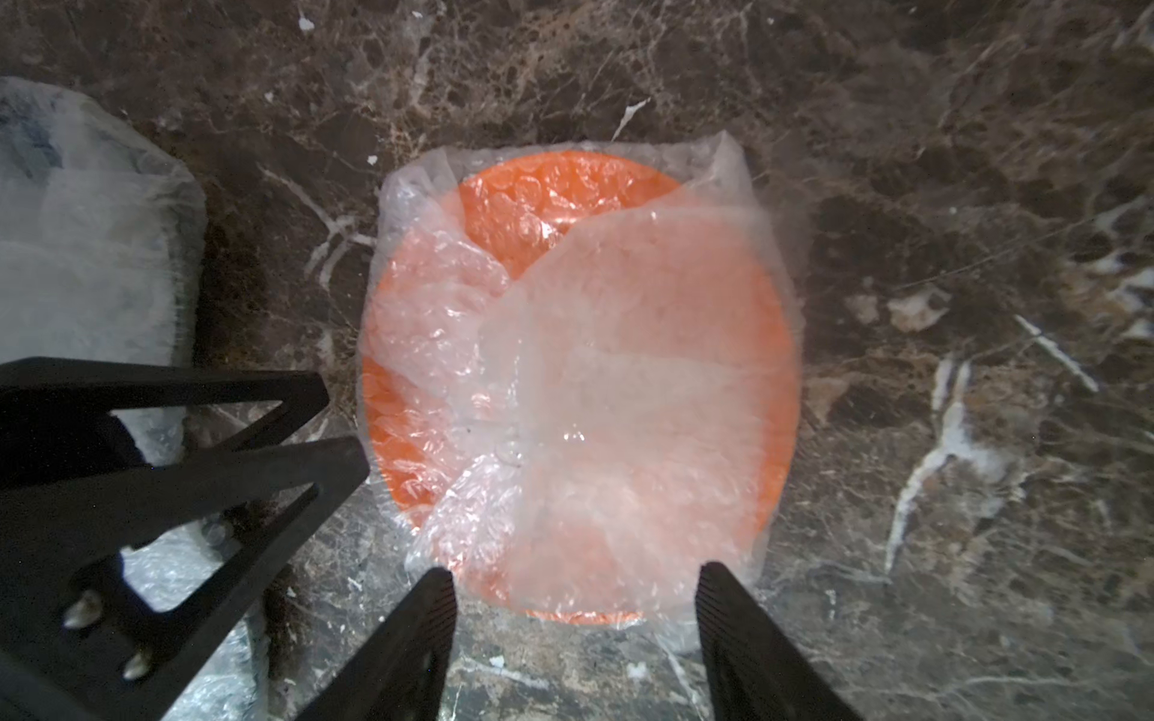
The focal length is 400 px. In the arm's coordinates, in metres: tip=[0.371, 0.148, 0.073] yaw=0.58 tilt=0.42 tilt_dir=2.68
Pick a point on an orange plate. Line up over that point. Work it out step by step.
Orange plate: pixel (555, 188)
Where the gripper would land: (601, 516)
Gap right in the image ≈ -0.016 m
Gap up in the image ≈ 0.096 m
Image right, in the arm's axes = (cos(yaw), sin(yaw)) = (cos(0.58), sin(0.58)) = (0.836, 0.548)
Image up, in the arm's axes = (-sin(yaw), cos(yaw)) = (-0.548, 0.836)
Move = gap right × image right + gap up × image up = -0.016 × (0.836, 0.548) + 0.096 × (-0.548, 0.836) = (-0.066, 0.071) m
Goal = tip + move = (0.371, 0.148) + (-0.066, 0.071) = (0.305, 0.219) m
Length of the move = √((-0.066)² + 0.071²) = 0.097 m
Lined up before the move (within 0.02 m)? 0.097 ≥ 0.02, so no
